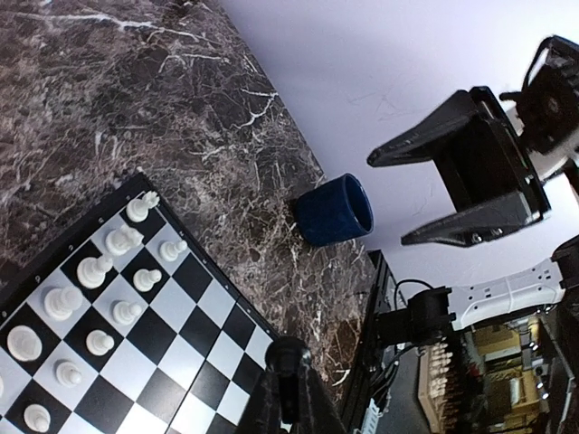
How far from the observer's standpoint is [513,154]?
0.490ft

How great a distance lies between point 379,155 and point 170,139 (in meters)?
0.218

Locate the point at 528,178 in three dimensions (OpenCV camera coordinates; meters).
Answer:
(0.152, -0.024, 0.148)

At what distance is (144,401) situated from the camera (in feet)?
0.560

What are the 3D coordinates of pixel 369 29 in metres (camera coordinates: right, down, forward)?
(0.166, -0.357, 0.497)

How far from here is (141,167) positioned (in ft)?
0.845

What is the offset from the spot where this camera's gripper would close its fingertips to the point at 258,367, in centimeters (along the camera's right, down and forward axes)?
(-2.4, 8.4, 17.3)

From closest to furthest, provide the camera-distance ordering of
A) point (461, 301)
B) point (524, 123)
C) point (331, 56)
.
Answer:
1. point (524, 123)
2. point (461, 301)
3. point (331, 56)

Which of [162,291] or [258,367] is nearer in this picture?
[162,291]

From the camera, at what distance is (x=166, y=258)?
0.744ft

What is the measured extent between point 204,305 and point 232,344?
4.4 centimetres

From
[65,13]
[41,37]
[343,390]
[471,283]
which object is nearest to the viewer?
[41,37]

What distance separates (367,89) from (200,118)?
0.360m

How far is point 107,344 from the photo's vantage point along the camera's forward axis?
0.531ft

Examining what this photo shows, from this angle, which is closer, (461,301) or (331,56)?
(461,301)

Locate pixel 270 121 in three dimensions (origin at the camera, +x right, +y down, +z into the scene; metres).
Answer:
(-0.017, -0.155, 0.481)

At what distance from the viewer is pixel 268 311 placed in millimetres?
329

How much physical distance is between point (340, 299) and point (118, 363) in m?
0.363

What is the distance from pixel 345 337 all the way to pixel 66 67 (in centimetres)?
48.9

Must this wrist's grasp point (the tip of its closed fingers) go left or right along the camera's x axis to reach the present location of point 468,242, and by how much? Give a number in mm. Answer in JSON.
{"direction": "right", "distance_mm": 107}

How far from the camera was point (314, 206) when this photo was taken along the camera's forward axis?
16.54 inches

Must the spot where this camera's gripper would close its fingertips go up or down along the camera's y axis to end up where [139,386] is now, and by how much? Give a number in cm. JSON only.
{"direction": "down", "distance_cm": 5.9}

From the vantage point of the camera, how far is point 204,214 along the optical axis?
0.994 feet

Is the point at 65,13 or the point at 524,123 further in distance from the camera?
the point at 65,13

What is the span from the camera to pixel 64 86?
207 mm

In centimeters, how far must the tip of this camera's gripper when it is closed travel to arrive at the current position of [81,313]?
14.6

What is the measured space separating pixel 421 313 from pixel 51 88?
1.819ft
